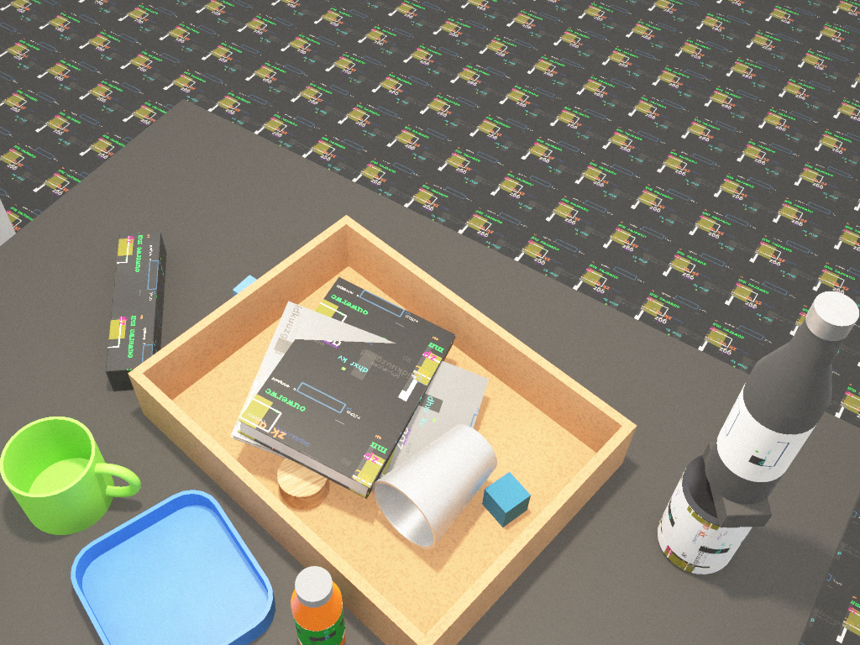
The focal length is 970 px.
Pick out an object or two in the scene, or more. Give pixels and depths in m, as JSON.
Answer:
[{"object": "bottle", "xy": [780, 405], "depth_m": 0.712}, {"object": "book", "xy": [348, 390], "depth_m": 0.952}]

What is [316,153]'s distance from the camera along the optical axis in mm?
2583

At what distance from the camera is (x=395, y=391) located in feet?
3.15

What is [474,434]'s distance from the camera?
3.016ft

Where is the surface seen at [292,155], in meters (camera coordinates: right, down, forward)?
(-0.178, -0.216, 1.257)

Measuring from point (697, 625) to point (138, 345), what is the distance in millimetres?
623

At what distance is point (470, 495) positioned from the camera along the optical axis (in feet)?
2.96

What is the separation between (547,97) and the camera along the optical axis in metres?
2.75

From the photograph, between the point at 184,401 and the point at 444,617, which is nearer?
the point at 444,617

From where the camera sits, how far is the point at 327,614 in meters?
0.80

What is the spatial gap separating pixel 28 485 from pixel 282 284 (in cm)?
32.6

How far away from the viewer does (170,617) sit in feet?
2.89

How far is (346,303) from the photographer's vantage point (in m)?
1.01

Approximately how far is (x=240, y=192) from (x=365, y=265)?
0.22 metres

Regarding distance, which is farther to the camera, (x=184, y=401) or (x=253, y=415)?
(x=184, y=401)

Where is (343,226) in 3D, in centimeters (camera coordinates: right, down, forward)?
(-9.7, -10.7, 108.3)

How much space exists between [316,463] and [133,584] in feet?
0.66

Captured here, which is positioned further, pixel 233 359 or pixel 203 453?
pixel 233 359
